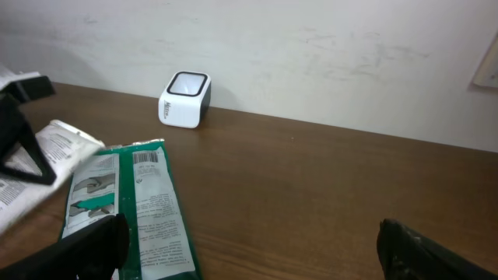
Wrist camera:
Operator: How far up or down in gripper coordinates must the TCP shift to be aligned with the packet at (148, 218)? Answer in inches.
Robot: Down by 5.6 in.
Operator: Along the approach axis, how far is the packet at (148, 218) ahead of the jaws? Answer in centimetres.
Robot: 16.4 cm.
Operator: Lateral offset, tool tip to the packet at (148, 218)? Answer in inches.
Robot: Left by 4.7 in.
